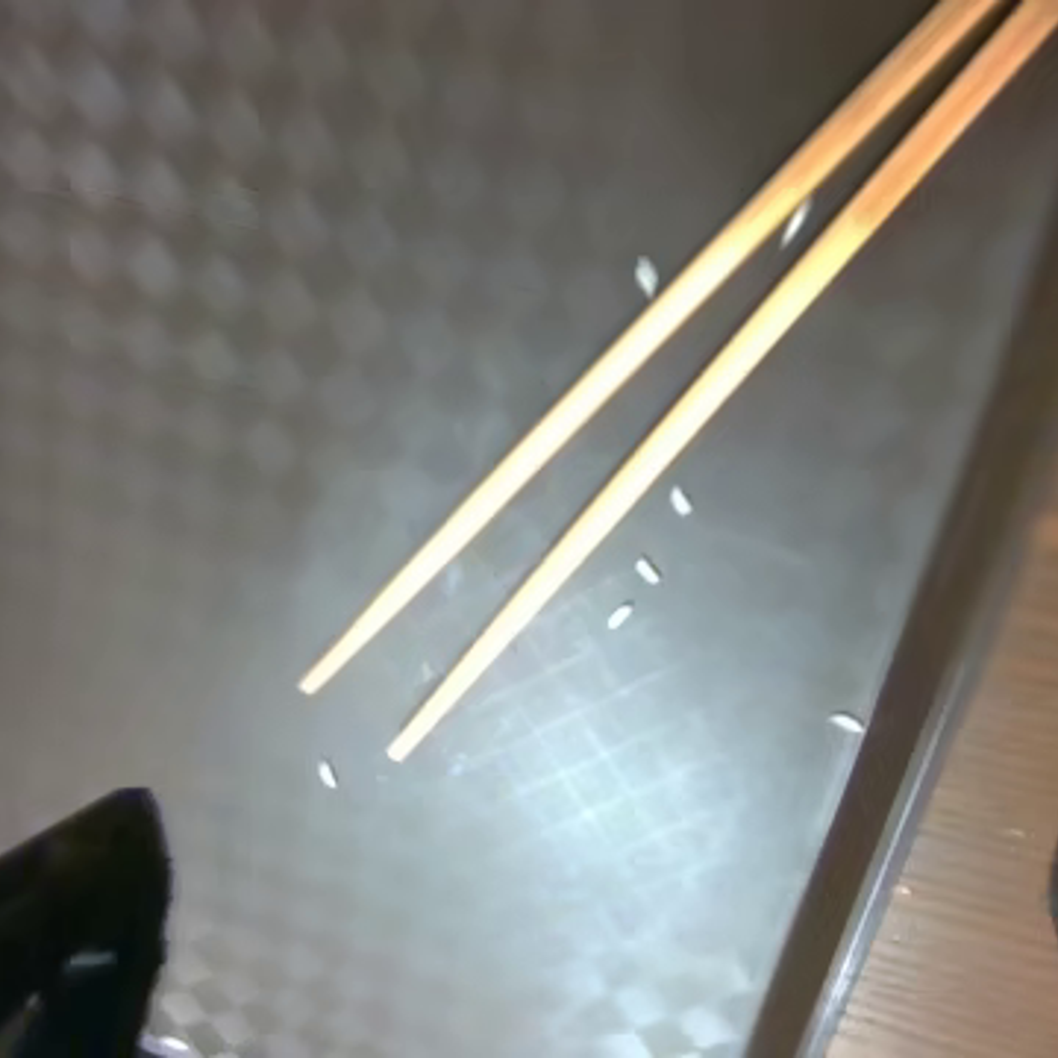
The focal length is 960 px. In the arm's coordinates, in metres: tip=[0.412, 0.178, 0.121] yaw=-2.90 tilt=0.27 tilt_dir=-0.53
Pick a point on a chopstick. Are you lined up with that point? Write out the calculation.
Chopstick: at (806, 274)
Where the gripper would land: (736, 550)
Offset right in the picture ≈ 0.013 m
Offset up in the picture ≈ 0.060 m
Picture right, in the arm's axes = (cos(yaw), sin(yaw)) = (cos(-2.90), sin(-2.90)) = (-0.971, -0.239)
Picture up, in the arm's axes = (-sin(yaw), cos(yaw)) = (0.239, -0.971)
Move = offset right × picture right + offset up × picture up = 0.013 × (-0.971, -0.239) + 0.060 × (0.239, -0.971) = (0.002, -0.061) m
Goal = tip + move = (0.412, 0.178) + (0.002, -0.061) = (0.414, 0.117) m
Distance to move = √(0.002² + (-0.061)²) = 0.061 m
Lined up (within 0.02 m)? 0.061 ≥ 0.02, so no
